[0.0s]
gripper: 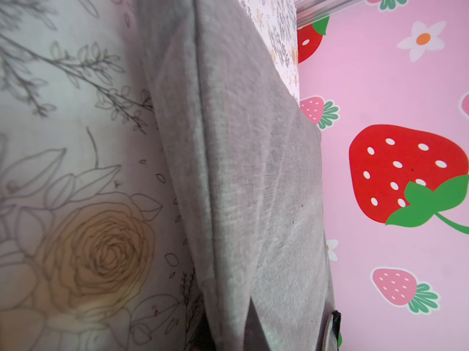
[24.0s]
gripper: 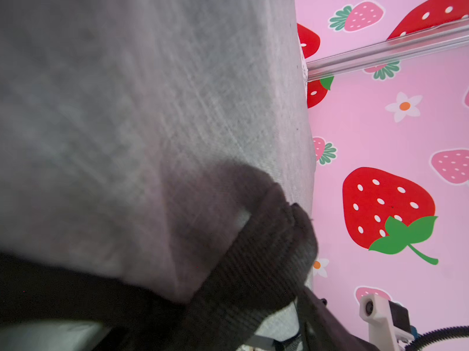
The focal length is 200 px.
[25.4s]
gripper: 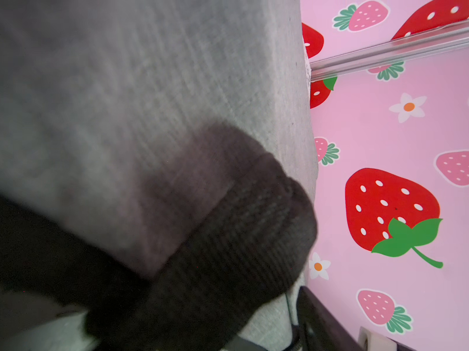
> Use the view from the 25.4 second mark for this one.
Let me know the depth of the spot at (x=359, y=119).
About 494 mm.
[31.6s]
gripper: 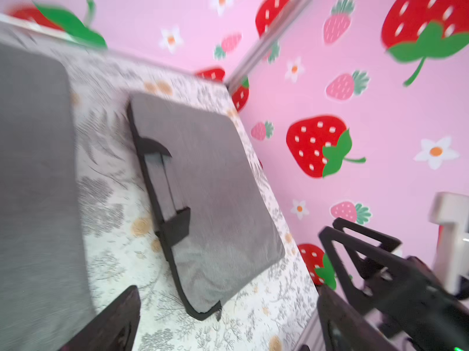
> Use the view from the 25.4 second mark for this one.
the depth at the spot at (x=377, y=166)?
About 461 mm.
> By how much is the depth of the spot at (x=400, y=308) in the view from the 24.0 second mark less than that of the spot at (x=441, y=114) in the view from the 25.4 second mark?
185 mm.
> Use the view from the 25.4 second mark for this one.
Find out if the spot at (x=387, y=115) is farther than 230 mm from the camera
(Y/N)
Y.
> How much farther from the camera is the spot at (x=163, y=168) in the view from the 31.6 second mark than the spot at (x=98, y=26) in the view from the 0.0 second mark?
279 mm.
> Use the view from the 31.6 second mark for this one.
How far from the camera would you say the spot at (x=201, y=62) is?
About 610 mm.
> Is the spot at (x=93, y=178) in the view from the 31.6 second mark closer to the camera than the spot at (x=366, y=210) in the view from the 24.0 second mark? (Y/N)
Y.
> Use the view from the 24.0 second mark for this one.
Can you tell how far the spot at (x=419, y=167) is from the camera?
About 427 mm.
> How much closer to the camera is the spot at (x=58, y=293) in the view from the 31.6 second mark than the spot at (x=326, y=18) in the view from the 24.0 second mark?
206 mm.
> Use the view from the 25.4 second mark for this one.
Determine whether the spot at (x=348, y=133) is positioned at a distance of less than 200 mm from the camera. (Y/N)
N.
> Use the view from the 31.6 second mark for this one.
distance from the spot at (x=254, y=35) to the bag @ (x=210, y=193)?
About 500 mm.
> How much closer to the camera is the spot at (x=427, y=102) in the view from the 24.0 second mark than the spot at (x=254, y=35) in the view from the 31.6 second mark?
178 mm.
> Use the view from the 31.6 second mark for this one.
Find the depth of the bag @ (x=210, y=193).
About 395 mm.
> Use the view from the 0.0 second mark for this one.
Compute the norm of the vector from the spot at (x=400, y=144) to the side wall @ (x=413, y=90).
About 91 mm.
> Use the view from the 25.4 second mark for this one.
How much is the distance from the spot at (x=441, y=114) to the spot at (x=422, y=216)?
About 205 mm.
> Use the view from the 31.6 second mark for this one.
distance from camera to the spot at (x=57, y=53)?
About 347 mm.
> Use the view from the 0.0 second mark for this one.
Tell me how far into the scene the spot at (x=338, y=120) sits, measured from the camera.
About 424 mm.
